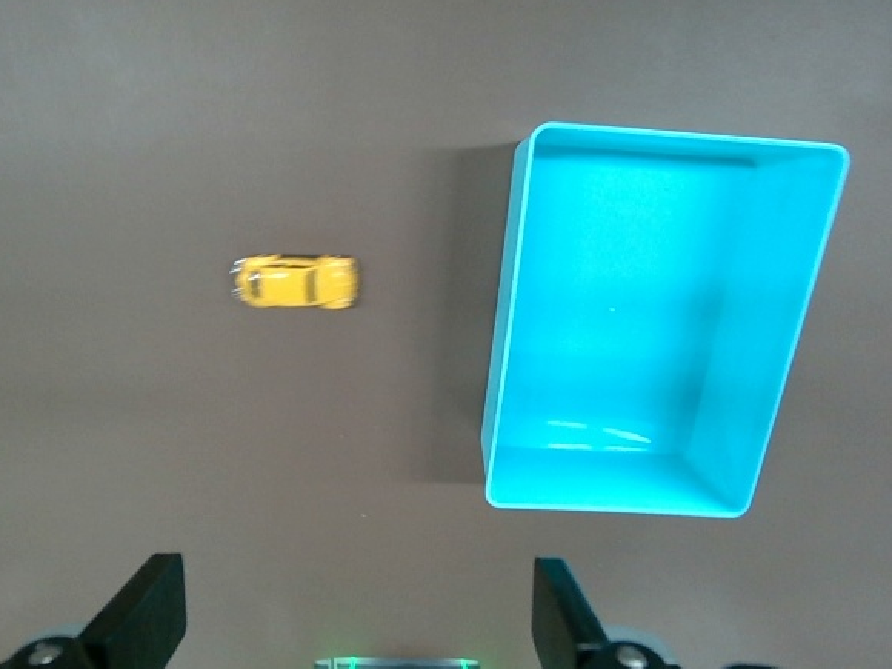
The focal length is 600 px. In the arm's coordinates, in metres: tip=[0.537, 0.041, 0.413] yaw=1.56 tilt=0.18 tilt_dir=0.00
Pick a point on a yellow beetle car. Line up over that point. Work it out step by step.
Yellow beetle car: pixel (323, 282)
Going straight down, the gripper lands at: (385, 289)
Gap right in the picture ≈ -0.056 m
Gap up in the picture ≈ 0.012 m
Picture right, in the arm's axes = (cos(yaw), sin(yaw)) = (cos(1.56), sin(1.56)) = (0.011, 1.000)
Picture up, in the arm's axes = (-sin(yaw), cos(yaw)) = (-1.000, 0.011)
Move = gap right · picture right + gap up · picture up = -0.056 · (0.011, 1.000) + 0.012 · (-1.000, 0.011) = (-0.013, -0.056) m
Goal = tip + move = (0.537, 0.041) + (-0.013, -0.056) = (0.524, -0.015) m
Distance to move = √((-0.013)² + (-0.056)²) = 0.057 m
Lined up to begin with (within 0.02 m)? 0.057 ≥ 0.02, so no
